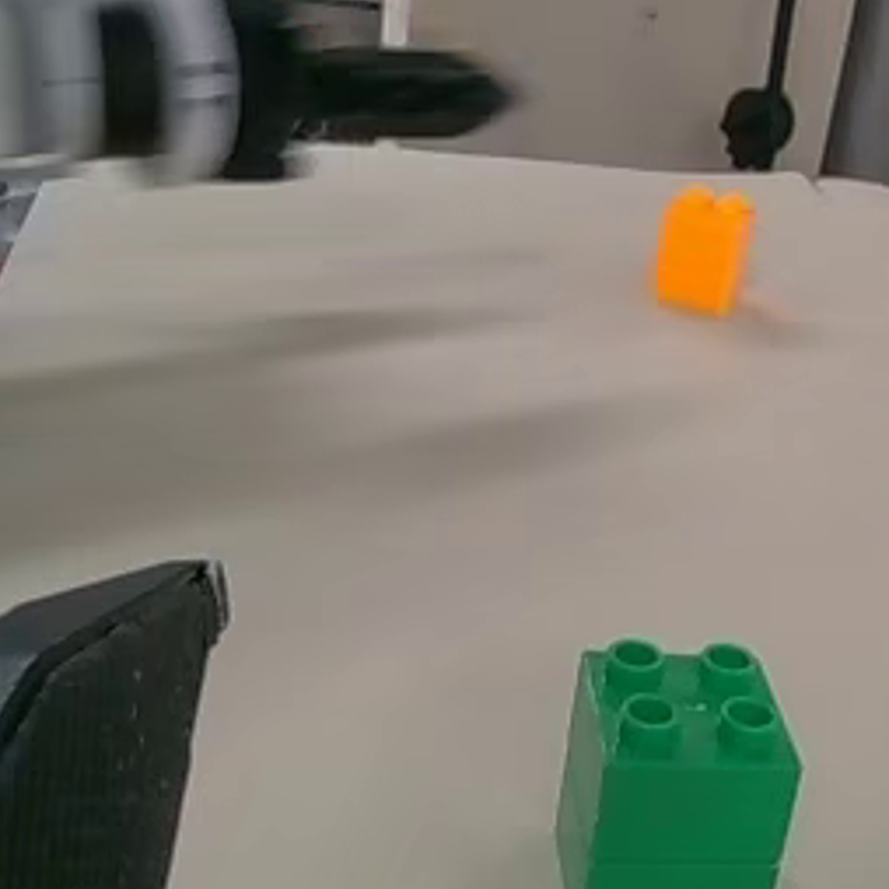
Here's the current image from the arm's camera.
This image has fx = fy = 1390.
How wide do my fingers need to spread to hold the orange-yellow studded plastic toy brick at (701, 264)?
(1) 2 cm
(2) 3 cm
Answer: (2) 3 cm
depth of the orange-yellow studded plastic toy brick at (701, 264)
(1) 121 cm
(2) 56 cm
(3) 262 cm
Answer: (2) 56 cm
